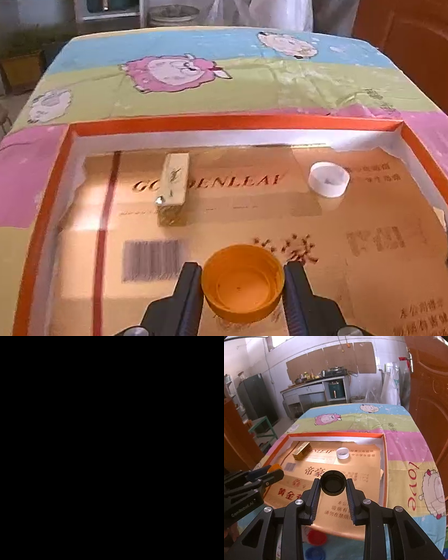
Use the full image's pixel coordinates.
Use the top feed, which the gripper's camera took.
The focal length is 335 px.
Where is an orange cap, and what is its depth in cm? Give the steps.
Position in the image: (242, 283)
Endpoints: (242, 244), (242, 324)
Size in the image = 324 - 244 = 80 px
Real size ≈ 3.0 cm
Distance from the camera = focal length · real size / size in the image = 335 · 3.0 / 80 = 12.6 cm
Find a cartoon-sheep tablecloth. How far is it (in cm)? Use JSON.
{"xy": [248, 67], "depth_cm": 40.6}
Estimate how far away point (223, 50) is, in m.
0.442
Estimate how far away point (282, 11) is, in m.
1.266
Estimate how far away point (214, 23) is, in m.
1.151
